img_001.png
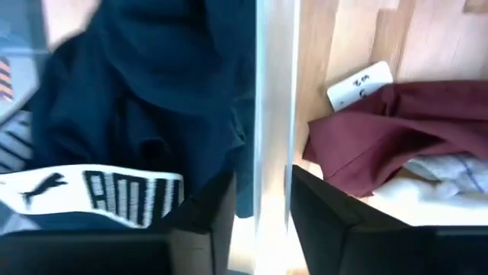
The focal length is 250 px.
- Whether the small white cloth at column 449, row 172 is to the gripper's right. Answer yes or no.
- Yes
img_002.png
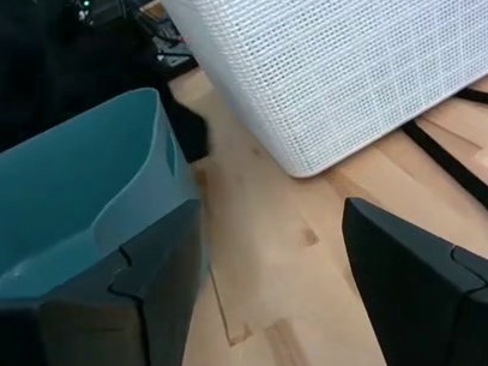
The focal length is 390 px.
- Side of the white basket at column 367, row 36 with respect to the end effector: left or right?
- Right!
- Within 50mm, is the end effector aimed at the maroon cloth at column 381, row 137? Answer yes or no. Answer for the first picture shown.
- No
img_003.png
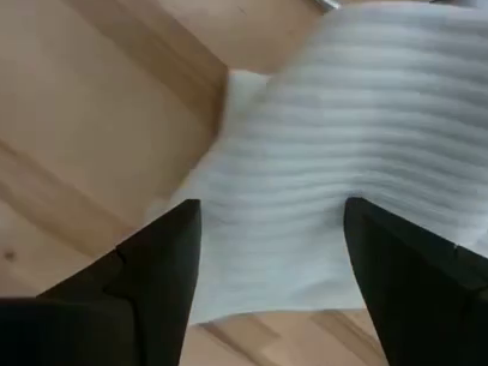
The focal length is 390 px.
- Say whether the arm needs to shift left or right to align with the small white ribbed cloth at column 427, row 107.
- Going by the photo, right.
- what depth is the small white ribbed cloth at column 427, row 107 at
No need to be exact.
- It's 105mm away.
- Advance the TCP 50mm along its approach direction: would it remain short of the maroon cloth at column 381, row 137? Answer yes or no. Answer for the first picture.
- Yes
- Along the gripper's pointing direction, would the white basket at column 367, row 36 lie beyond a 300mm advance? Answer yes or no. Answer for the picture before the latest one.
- No
